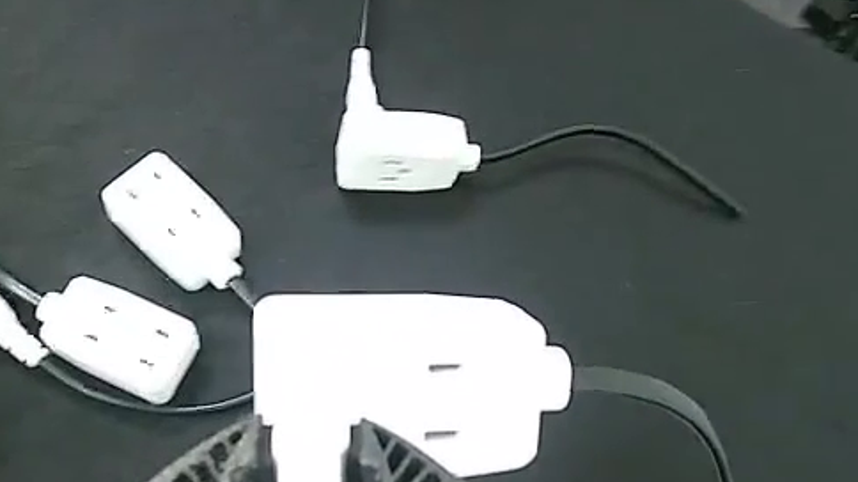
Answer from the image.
Q: On which side should I place a label so it sits over the white two-slot socket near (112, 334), right or left?
A: Left.
Q: If a printed copy of the photo were rotated by 180 degrees twice, where would the white two-slot socket be, right or left?
A: Left.
Q: If you slide a sheet of paper down over the printed photo from its top edge, which of the white two-slot socket or the white plug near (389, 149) gets hidden first?
A: The white plug.
Q: With y measured upward from the image's bottom edge, is the y of the white two-slot socket greater than the y of the white plug?
A: No.
